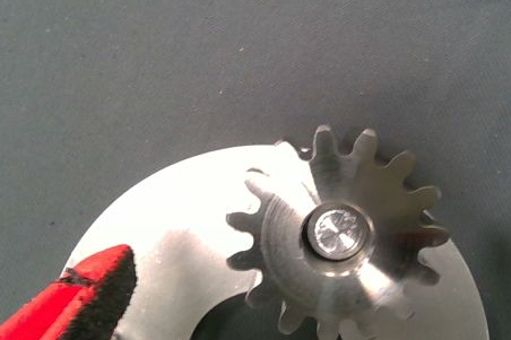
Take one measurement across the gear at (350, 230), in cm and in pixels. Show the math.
Physical size ≈ 4.2 cm
Edges: (246, 297), (415, 189)
Size in pixels = sqrt((415 - 246)^2 + (297 - 189)^2) = 201 px
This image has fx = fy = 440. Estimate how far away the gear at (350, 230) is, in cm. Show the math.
Depth = focal length * physical size / size in pixels = 440 * 4.2 / 201 = 9.2 cm
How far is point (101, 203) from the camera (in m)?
0.126
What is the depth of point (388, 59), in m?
0.132
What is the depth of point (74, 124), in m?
0.126
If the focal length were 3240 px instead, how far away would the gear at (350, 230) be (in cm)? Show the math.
Depth = focal length * physical size / size in pixels = 3240 * 4.2 / 201 = 67.7 cm
